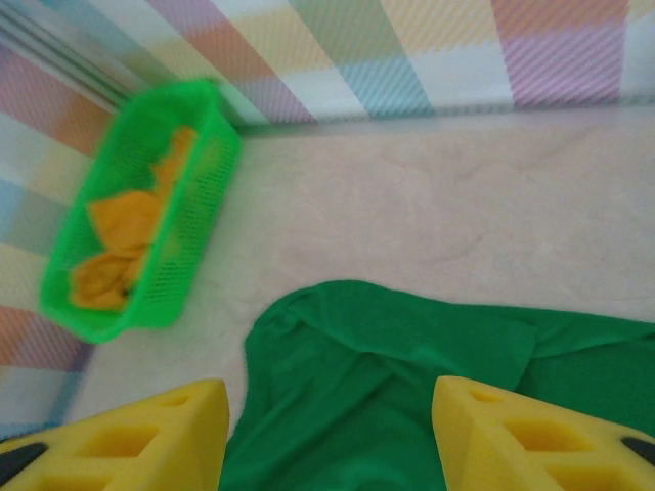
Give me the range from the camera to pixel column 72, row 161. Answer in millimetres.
649 millimetres.
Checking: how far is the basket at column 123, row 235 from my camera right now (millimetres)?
609 millimetres.
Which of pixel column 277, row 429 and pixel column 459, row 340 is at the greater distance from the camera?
Pixel column 277, row 429.
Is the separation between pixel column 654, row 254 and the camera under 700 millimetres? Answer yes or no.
Yes.
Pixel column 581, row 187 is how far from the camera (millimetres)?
342 millimetres.
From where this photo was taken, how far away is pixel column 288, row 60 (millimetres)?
467 millimetres.
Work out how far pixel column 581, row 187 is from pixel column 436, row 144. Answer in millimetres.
148 millimetres.
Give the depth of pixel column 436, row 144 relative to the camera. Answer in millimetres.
434 millimetres.
